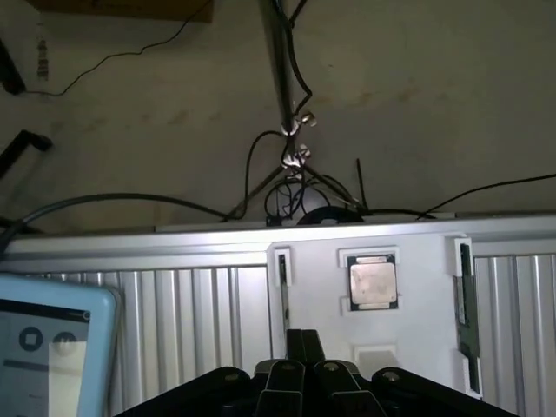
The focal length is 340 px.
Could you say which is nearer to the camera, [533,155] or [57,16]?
[533,155]

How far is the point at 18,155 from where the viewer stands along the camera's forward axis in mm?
1237

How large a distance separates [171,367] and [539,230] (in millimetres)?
397

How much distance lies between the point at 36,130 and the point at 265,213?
0.93m

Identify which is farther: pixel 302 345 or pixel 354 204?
pixel 354 204

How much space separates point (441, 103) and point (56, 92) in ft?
4.62

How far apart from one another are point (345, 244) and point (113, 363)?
10.73 inches

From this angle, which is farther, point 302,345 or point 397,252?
point 397,252

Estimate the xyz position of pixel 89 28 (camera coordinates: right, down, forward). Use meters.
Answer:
(-0.714, -0.699, 1.281)

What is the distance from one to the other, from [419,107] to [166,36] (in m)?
0.96

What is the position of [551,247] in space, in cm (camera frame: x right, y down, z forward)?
(27.0, 3.4, 33.4)

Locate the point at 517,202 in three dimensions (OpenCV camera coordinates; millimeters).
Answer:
(813, -33, 1146)

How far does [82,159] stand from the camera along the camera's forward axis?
1.25 m

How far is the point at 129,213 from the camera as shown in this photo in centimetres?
122.8

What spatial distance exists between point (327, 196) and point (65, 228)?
3.134ft

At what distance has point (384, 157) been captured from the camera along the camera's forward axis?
3.871 feet

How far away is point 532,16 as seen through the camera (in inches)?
46.99

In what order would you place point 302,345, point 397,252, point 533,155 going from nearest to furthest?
1. point 302,345
2. point 397,252
3. point 533,155

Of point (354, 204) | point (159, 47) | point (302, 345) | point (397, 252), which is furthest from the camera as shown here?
point (159, 47)

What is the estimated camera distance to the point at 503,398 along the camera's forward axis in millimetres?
335

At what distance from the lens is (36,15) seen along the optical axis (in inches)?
51.04

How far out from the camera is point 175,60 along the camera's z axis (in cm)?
125.6

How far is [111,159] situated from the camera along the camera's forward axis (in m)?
1.24
